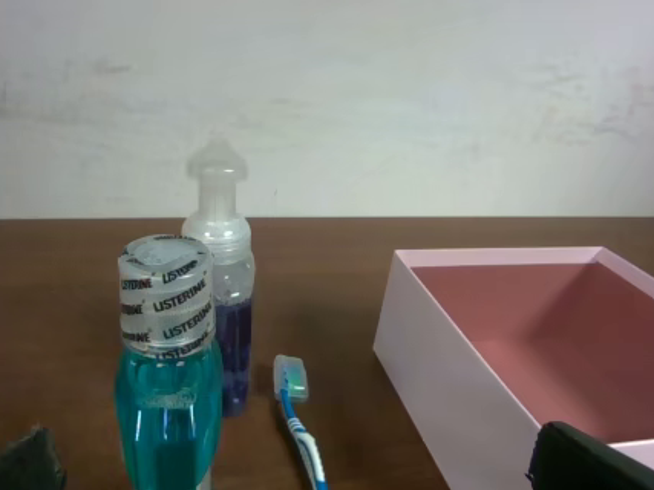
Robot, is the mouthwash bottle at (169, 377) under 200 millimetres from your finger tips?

Yes.

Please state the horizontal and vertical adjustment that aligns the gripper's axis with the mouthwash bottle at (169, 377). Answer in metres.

Left 0.044 metres; down 0.031 metres.

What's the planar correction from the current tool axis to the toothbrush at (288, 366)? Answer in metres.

Left 0.010 metres; down 0.149 metres.

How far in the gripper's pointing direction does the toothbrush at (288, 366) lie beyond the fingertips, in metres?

About 0.229 metres.

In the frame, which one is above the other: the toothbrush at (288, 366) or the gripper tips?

The toothbrush at (288, 366).

